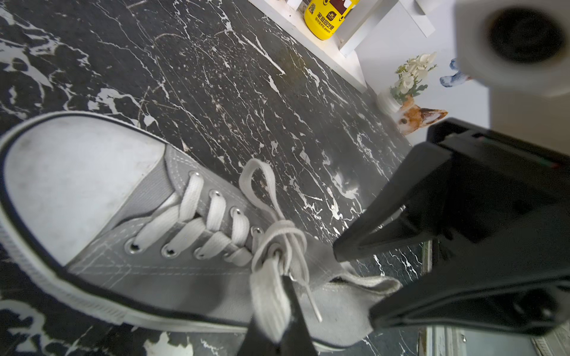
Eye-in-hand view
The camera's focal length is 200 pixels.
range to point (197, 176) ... 11.7 cm.
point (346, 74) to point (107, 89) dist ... 43.9 cm.
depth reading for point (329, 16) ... 37.8 cm.
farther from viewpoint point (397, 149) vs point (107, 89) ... Point (397, 149).
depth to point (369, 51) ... 52.6 cm.
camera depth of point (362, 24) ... 42.3 cm.
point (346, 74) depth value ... 45.0 cm.
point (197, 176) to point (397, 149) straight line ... 49.5 cm.
